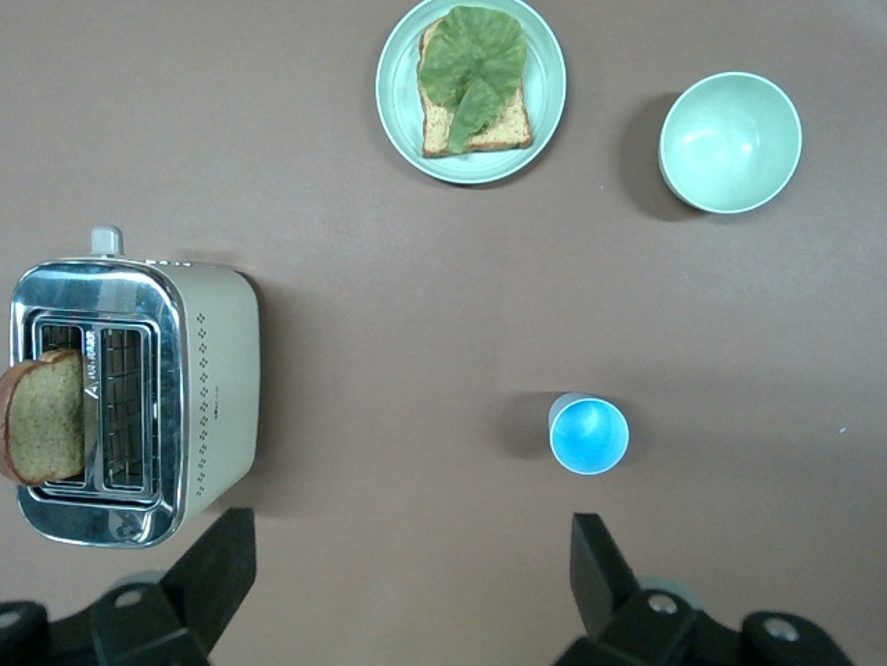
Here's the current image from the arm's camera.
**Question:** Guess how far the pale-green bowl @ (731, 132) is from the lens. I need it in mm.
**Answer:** Roughly 560 millimeters from the viewpoint.

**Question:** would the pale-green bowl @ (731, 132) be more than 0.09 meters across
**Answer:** Yes

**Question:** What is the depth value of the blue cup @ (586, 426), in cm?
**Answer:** Depth: 58.9 centimeters.

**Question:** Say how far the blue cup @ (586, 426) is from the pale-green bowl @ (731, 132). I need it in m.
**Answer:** I get 0.346 meters.

